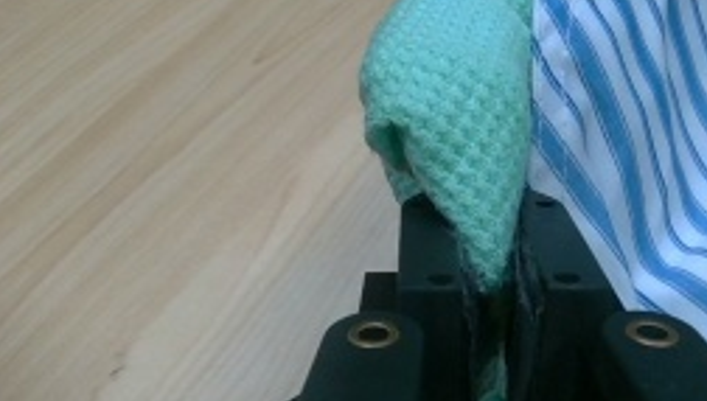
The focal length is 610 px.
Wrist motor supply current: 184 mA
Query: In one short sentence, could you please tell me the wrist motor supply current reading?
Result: The wrist motor supply current is 184 mA.
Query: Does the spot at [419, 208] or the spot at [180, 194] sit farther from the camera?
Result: The spot at [180, 194]
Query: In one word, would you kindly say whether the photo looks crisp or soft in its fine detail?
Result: Soft
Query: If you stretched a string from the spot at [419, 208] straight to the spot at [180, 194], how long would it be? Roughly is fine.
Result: 0.20 m
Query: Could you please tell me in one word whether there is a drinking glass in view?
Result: No
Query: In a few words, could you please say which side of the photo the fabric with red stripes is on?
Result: Right side, but its stripes are blue.
